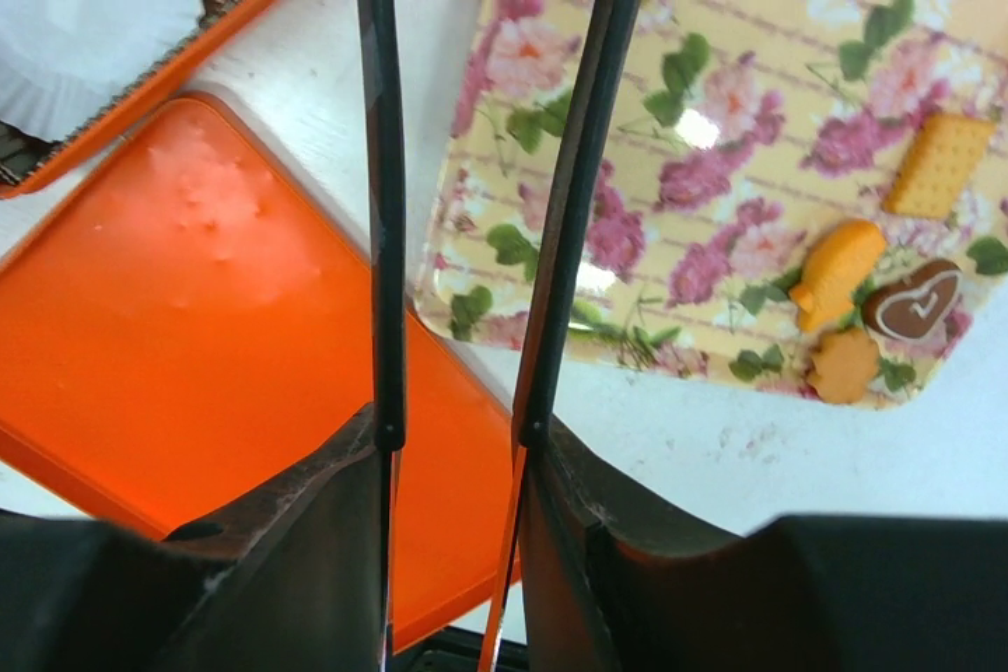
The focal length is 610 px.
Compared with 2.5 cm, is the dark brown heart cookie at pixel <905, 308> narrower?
no
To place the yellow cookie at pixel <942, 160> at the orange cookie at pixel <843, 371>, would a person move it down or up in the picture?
down
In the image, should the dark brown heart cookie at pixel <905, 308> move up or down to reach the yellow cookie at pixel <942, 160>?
up
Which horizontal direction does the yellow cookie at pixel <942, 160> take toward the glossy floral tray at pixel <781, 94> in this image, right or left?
left
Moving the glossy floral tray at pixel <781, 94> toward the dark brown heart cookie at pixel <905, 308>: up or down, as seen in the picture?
down
